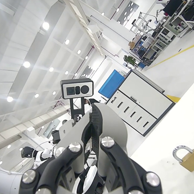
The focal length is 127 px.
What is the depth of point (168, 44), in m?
5.44
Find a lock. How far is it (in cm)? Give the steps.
Pixel: (190, 159)
Endpoints: (181, 165), (193, 149)
Span in the image = √((193 - 181)² + (165 - 149)²) = 20 px
Real span ≈ 4.4 cm
Depth = focal length × real span / span in the image = 127 × 4.4 / 20 = 27.9 cm
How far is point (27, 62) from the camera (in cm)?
390.2
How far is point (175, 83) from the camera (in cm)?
256.4
